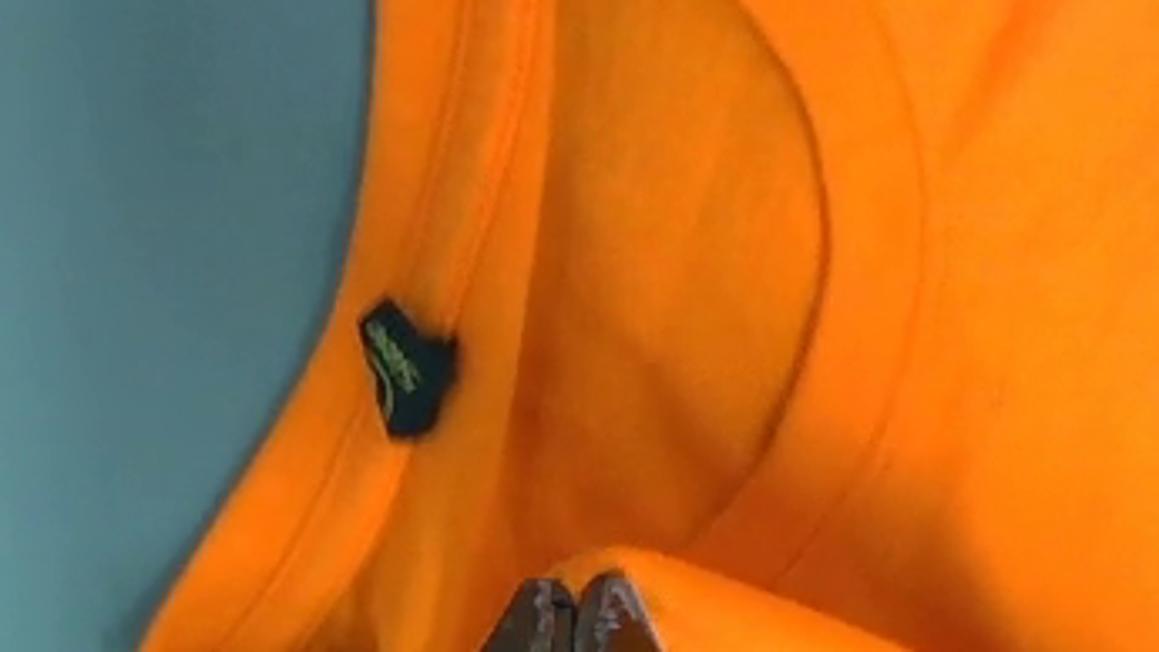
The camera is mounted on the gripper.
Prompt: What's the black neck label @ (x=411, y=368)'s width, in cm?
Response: about 1.2cm

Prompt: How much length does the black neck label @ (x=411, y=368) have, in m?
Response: about 0.019m

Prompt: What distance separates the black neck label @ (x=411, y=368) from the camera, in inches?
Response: about 7.4in

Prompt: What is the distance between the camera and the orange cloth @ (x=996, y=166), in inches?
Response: about 7.9in

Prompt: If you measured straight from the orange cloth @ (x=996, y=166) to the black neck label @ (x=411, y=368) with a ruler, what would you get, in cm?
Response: about 9.4cm

